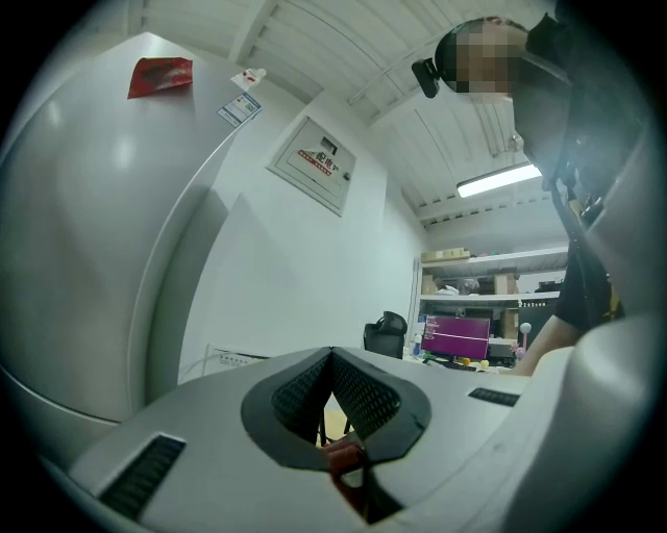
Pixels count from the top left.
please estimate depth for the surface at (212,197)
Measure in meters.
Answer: Approximately 0.648 m.
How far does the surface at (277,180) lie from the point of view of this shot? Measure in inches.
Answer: I'd say 26.2 in.
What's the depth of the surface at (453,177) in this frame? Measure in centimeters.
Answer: Its depth is about 160.3 cm.
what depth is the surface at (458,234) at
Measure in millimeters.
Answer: Somewhere near 2176 mm.
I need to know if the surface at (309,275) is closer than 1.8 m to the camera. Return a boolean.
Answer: True
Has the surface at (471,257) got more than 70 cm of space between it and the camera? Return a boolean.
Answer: True
